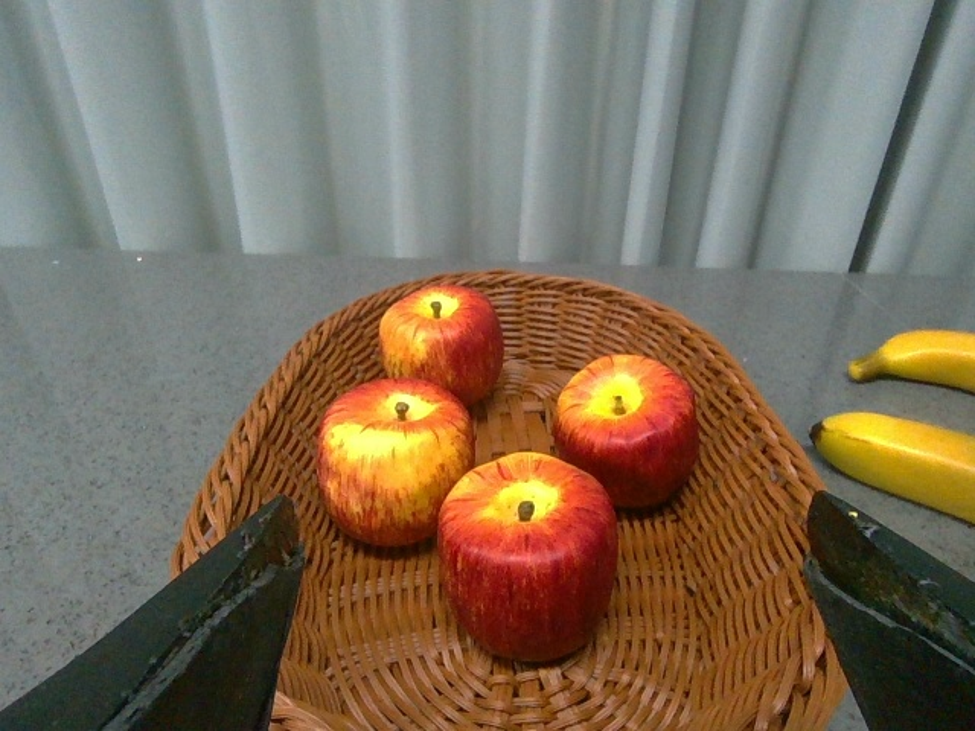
vertical aim offset for the basket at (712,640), gripper frame (meters; positive means down) ... 0.13
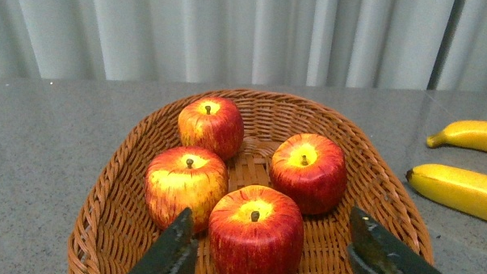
vertical aim offset for the basket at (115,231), gripper frame (meters; count down as positive) ... 0.10
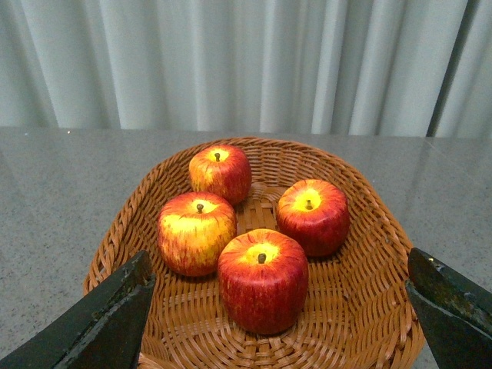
vertical aim offset for the basket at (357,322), gripper frame (meters; count down as positive) ... 0.13
